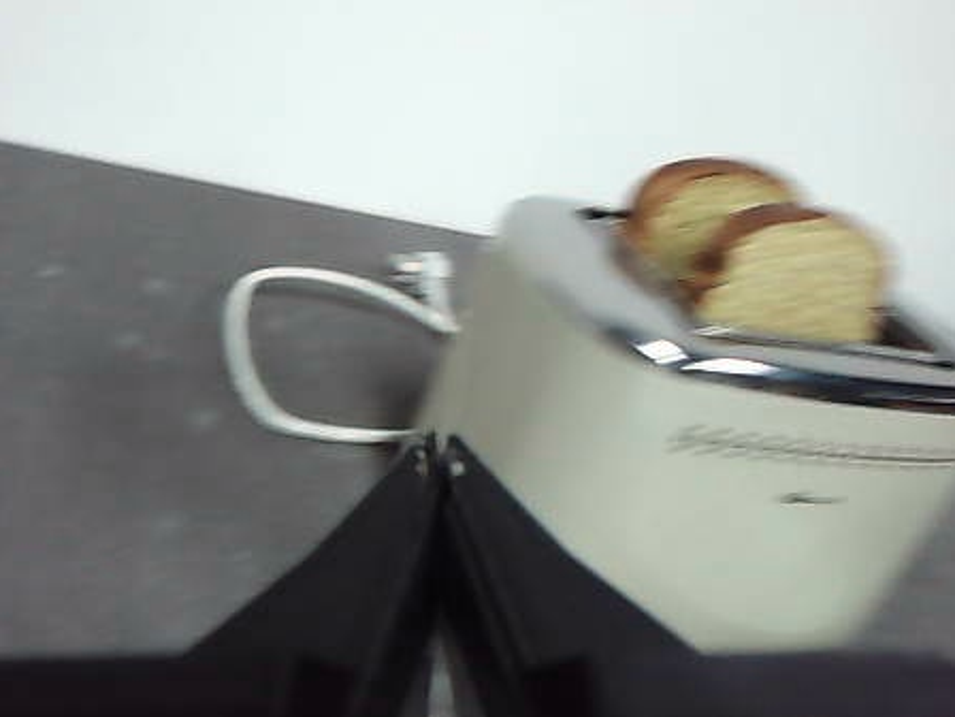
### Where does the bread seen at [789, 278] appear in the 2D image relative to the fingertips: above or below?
above

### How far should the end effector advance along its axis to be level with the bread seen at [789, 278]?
approximately 27.9cm

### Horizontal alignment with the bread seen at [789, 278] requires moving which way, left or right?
right

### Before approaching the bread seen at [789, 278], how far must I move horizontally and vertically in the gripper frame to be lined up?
right by 15.3cm, down by 7.8cm

